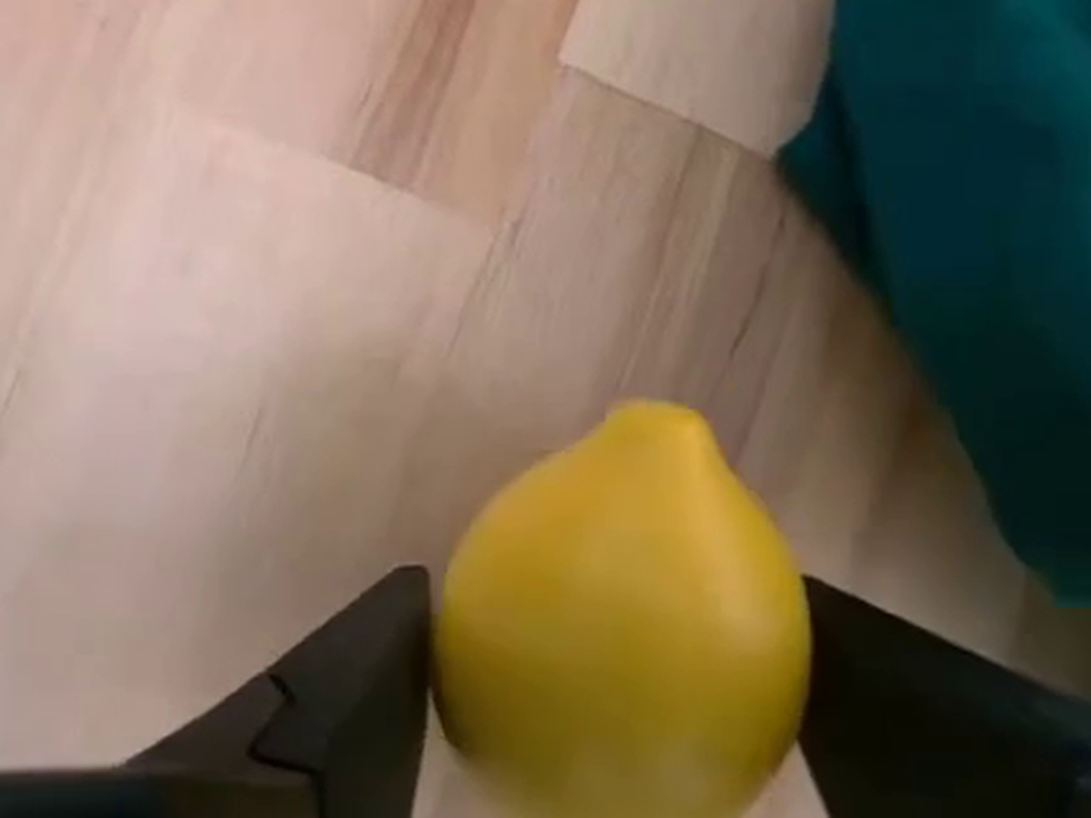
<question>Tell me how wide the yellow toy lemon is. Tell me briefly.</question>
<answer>About 0.043 meters, judging by the image.</answer>
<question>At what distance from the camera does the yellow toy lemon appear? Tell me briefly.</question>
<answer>0.086 meters from the camera.</answer>
